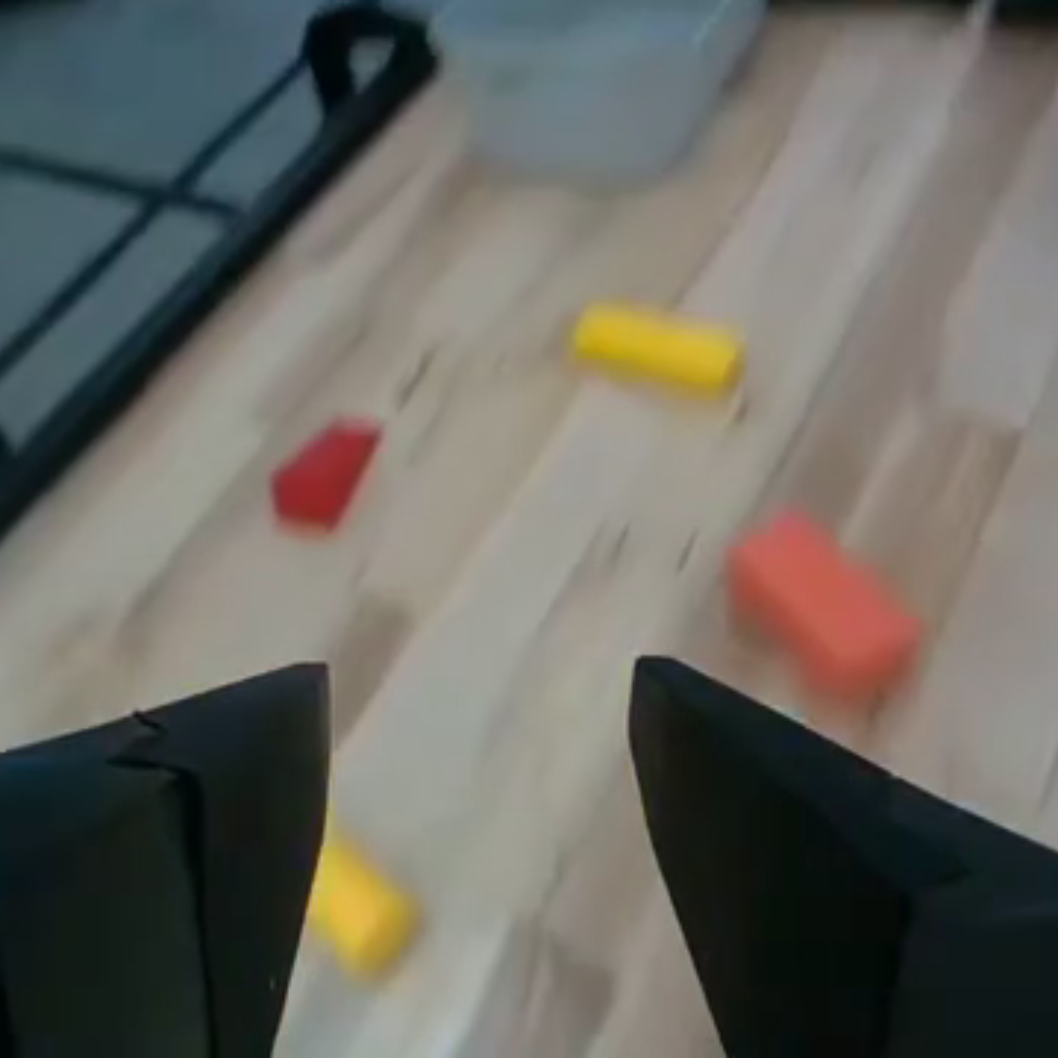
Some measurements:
Q: Which has the larger distance to the camera, the yellow block located at (648, 342) or the orange block located at (809, 592)?
A: the yellow block
Q: In the real world, how wide is the orange block located at (809, 592)?
A: ~3.6 cm
Q: Guess the length of the orange block located at (809, 592).
A: ~6.7 cm
